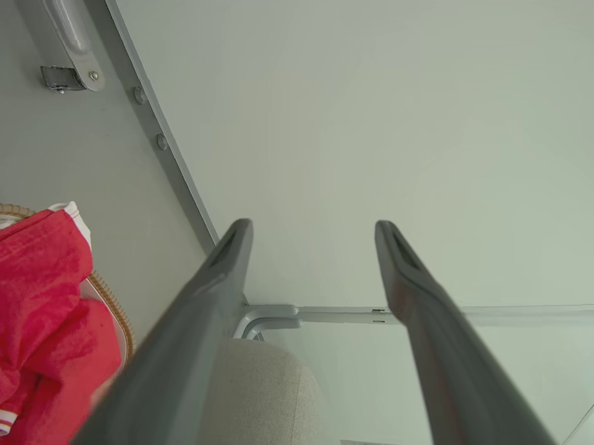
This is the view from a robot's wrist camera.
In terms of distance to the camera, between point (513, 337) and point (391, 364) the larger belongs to point (391, 364).
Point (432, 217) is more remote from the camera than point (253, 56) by 136 mm.
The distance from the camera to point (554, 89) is 448 mm.
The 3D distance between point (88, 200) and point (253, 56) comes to 394 mm.
